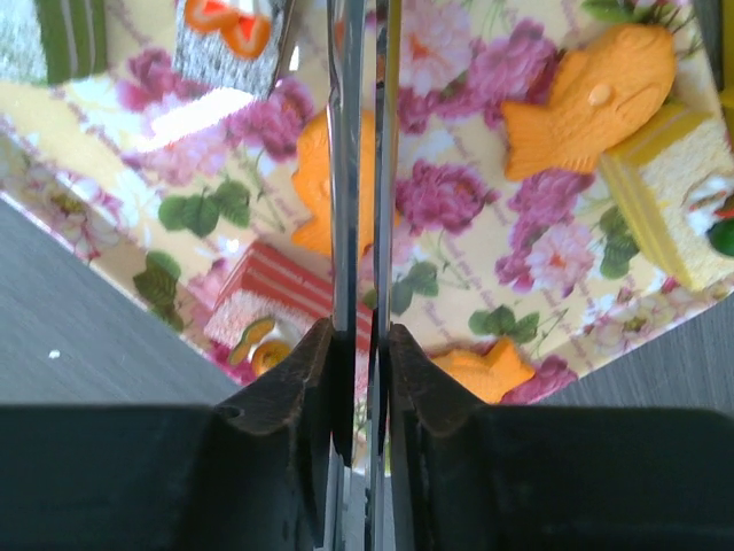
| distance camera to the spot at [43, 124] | 0.150 metres. |
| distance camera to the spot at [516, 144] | 0.159 metres. |
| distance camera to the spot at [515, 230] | 0.185 metres. |
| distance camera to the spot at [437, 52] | 0.147 metres. |
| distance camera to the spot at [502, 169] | 0.171 metres. |
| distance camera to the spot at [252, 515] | 0.048 metres. |
